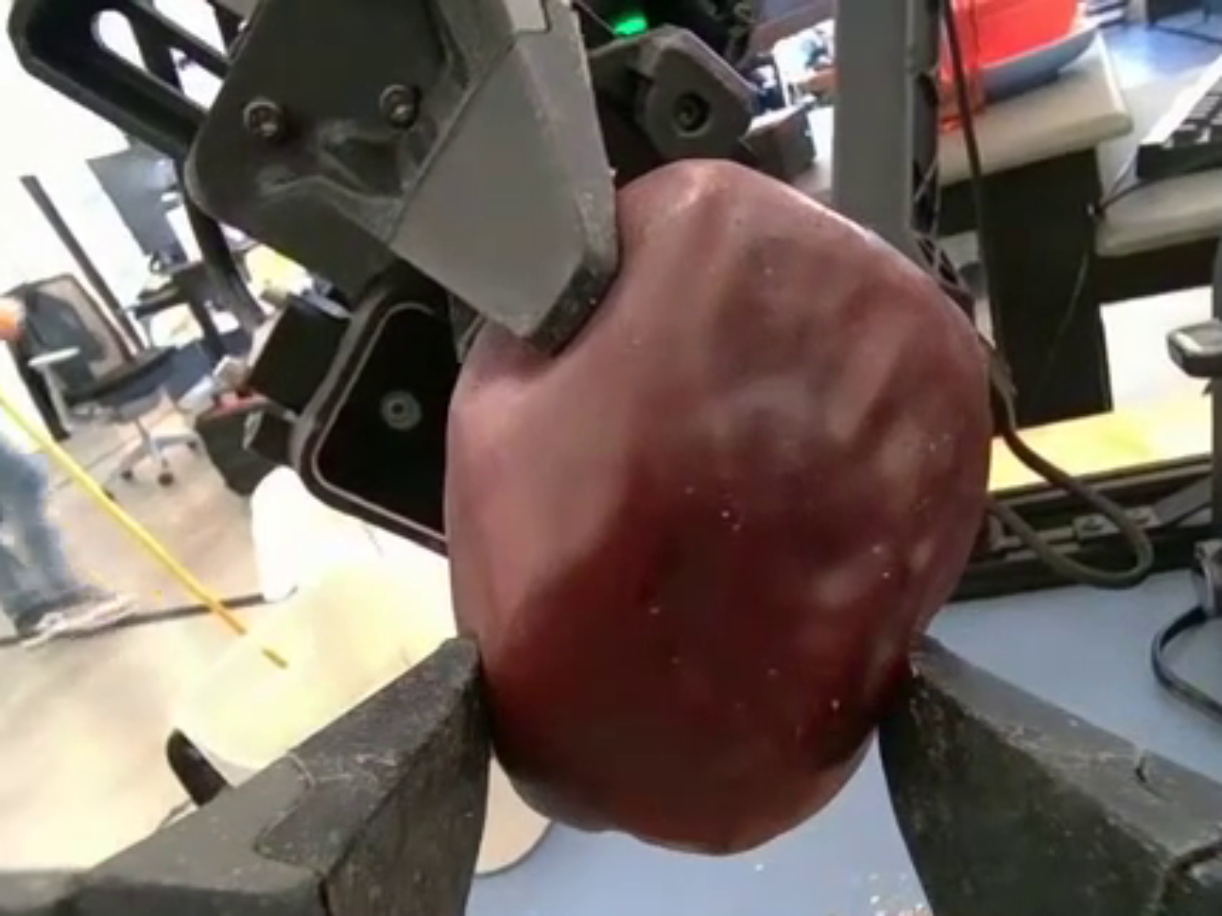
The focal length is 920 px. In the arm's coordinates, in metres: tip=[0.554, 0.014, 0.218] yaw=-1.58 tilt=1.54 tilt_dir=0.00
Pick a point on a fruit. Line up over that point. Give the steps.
Fruit: pixel (715, 540)
Going straight down, the gripper lands at: (707, 678)
Offset right in the image ≈ 0.006 m
Offset up in the image ≈ -0.009 m (as if seen from straight overhead; perspective puts the point's pixel above the landing spot)
Image right, in the arm's axes = (cos(yaw), sin(yaw)) = (cos(-1.58), sin(-1.58)) = (-0.009, -1.000)
Image up, in the arm's axes = (-sin(yaw), cos(yaw)) = (1.000, -0.009)
Move = offset right · image right + offset up · image up = 0.006 · (-0.009, -1.000) + (-0.009) · (1.000, -0.009) = (-0.009, -0.006) m
Target = tip + move = (0.554, 0.014) + (-0.009, -0.006) = (0.545, 0.008) m
Length of the move = √((-0.009)² + (-0.006)²) = 0.011 m
Lined up already (within 0.02 m)? 0.011 < 0.02, so yes
